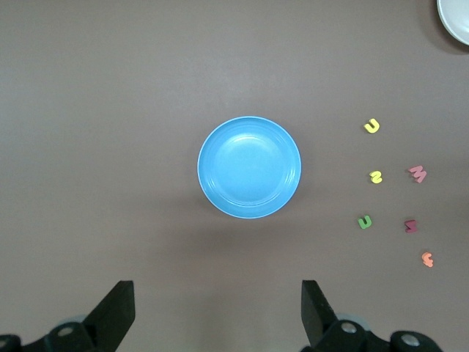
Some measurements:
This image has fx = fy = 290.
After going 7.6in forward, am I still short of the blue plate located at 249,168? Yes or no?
yes
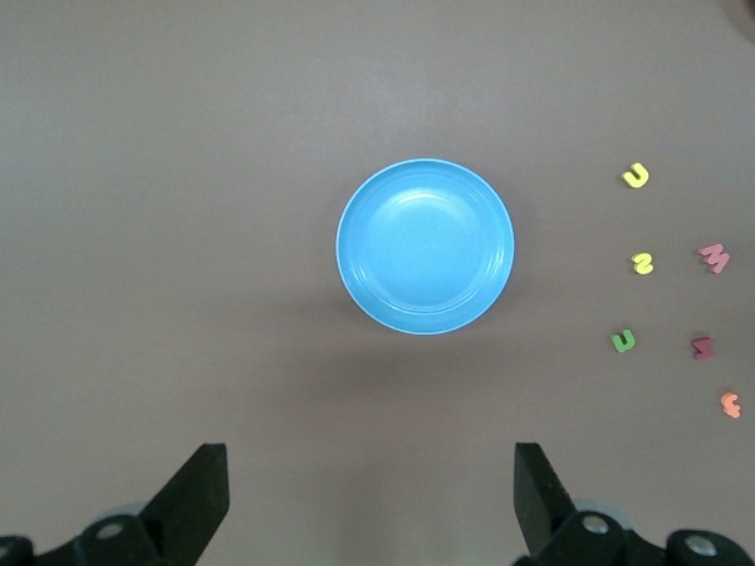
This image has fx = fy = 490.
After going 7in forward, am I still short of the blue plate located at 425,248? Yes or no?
yes
